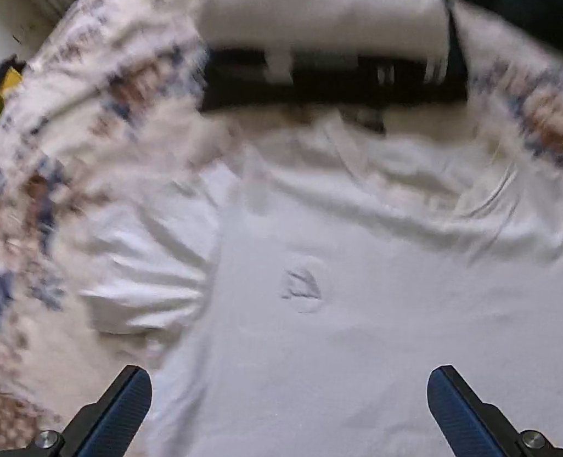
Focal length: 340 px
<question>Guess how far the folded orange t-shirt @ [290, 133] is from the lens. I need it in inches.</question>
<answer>folded orange t-shirt not visible</answer>
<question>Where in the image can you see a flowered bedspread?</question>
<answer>[26, 204]</answer>
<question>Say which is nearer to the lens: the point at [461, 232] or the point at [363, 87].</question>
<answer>the point at [461, 232]</answer>
